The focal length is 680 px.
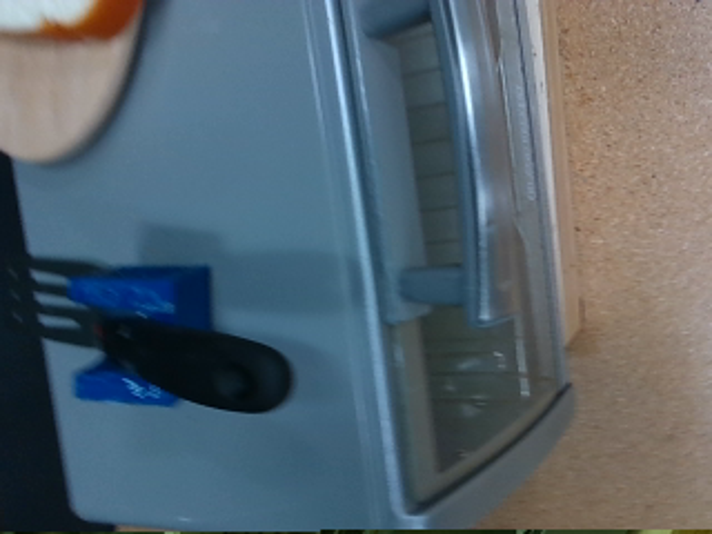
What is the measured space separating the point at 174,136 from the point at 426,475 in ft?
0.574

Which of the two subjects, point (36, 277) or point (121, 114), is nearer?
point (121, 114)

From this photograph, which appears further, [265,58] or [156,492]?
[156,492]

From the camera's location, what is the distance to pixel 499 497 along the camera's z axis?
0.308 m

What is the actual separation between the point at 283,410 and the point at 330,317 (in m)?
0.048

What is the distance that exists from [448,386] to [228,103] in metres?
0.197

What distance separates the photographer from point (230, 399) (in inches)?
8.37

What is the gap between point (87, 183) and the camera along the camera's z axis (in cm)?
31.3

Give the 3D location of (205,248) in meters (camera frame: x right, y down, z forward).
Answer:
(-0.069, -0.008, 0.289)

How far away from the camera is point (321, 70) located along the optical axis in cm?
25.7

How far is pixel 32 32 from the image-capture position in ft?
0.916

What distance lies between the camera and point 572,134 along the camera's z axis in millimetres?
455

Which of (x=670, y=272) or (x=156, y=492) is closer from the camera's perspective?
(x=156, y=492)

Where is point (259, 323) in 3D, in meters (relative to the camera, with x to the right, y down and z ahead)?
(-0.045, 0.024, 0.283)

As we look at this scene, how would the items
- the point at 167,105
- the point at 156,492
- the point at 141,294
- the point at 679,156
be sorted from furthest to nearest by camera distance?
the point at 679,156
the point at 156,492
the point at 167,105
the point at 141,294

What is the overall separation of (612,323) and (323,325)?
0.265 m

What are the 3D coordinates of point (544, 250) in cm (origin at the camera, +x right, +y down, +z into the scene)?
(10.2, -0.9, 39.5)

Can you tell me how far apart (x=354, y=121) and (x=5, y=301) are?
0.712ft

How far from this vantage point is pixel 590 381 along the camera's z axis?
0.473 m

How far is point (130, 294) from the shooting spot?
25.4 cm

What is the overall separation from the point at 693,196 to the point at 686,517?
214 millimetres

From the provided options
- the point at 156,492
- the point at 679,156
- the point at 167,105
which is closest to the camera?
the point at 167,105

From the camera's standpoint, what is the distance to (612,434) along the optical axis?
471 mm
